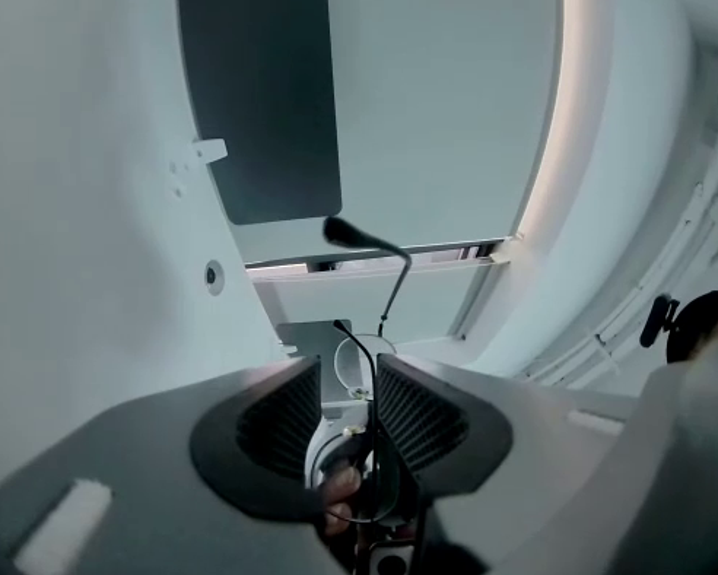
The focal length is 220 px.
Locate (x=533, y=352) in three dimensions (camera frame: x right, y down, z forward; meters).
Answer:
(1.349, 0.549, 1.460)

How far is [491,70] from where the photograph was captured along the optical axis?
0.339 metres

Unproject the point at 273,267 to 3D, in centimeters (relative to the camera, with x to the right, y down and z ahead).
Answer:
(-32.3, -7.0, 79.8)

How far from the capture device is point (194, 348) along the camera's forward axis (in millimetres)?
305

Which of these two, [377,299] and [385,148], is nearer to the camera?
[385,148]

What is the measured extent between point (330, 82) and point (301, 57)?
0.200ft

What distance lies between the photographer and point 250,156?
0.315m

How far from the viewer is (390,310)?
105.5 cm

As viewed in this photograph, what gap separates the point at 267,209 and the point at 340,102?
29.5 centimetres

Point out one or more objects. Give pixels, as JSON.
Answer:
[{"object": "glasses", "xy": [356, 371]}]

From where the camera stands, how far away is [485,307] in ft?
3.569

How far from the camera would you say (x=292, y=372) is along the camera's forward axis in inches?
3.80

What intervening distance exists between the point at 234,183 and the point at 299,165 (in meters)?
0.130

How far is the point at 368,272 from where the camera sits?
2.839 ft

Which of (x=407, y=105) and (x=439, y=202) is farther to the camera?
(x=439, y=202)

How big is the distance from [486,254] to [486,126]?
24.15 inches

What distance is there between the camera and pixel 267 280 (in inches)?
32.82

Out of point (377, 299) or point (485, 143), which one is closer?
point (485, 143)
